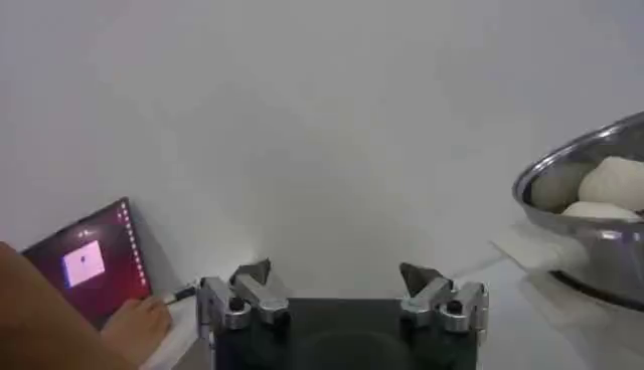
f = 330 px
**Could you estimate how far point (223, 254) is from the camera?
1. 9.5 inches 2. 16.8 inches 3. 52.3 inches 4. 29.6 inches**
4.

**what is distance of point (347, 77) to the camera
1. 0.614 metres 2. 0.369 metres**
1.

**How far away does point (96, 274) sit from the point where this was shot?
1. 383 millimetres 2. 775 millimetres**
2.

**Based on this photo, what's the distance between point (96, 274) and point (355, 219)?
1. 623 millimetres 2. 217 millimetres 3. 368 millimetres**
1.

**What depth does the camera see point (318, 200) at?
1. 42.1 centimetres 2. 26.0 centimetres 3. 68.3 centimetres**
3.

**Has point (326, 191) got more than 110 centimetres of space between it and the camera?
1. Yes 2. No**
2.

